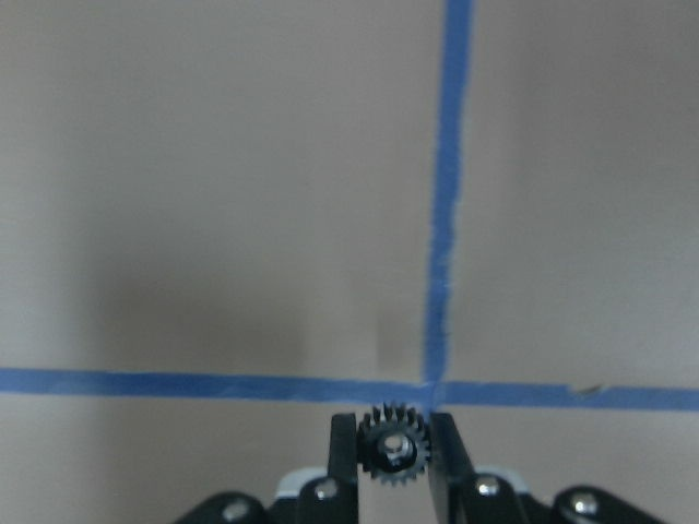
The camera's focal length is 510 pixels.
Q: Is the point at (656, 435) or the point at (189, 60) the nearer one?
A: The point at (189, 60)
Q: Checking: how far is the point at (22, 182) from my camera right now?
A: Approx. 17.7 cm
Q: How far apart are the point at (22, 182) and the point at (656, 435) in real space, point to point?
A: Approx. 26.3 cm
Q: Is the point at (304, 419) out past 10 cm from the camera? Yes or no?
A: Yes
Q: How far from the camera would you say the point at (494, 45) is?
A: Approx. 17.7 cm
